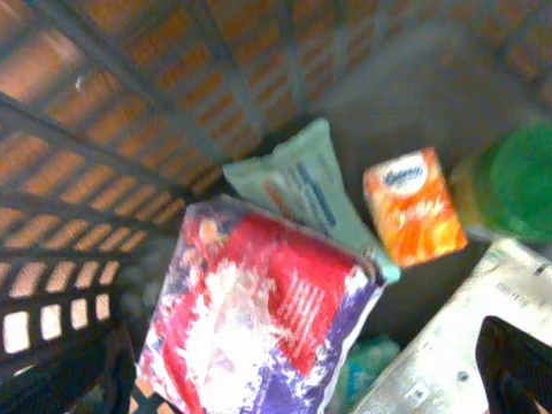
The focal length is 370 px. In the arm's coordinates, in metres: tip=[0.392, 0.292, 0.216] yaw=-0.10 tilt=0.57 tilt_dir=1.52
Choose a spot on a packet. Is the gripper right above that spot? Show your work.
Packet: at (406, 194)
Where the gripper would land: (312, 294)
Offset right in the image ≈ 0.065 m
Offset up in the image ≈ 0.063 m
Image right, in the arm's axes = (cos(yaw), sin(yaw)) = (cos(-0.10), sin(-0.10)) = (0.995, -0.100)
Image up, in the arm's axes = (-sin(yaw), cos(yaw)) = (0.100, 0.995)
Move = offset right × image right + offset up × image up = 0.065 × (0.995, -0.100) + 0.063 × (0.100, 0.995) = (0.071, 0.056) m
Target = tip + move = (0.392, 0.292) + (0.071, 0.056) = (0.463, 0.348) m
Length of the move = √(0.071² + 0.056²) = 0.090 m
Lined up (within 0.02 m)? 0.090 ≥ 0.02, so no
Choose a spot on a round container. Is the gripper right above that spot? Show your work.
Round container: at (531, 188)
Where the gripper would land: (312, 294)
Offset right in the image ≈ 0.122 m
Offset up in the image ≈ 0.058 m
Image right, in the arm's axes = (cos(yaw), sin(yaw)) = (cos(-0.10), sin(-0.10)) = (0.995, -0.100)
Image up, in the arm's axes = (-sin(yaw), cos(yaw)) = (0.100, 0.995)
Move = offset right × image right + offset up × image up = 0.122 × (0.995, -0.100) + 0.058 × (0.100, 0.995) = (0.127, 0.046) m
Target = tip + move = (0.392, 0.292) + (0.127, 0.046) = (0.519, 0.338) m
Length of the move = √(0.127² + 0.046²) = 0.135 m
Lined up (within 0.02 m)? 0.135 ≥ 0.02, so no
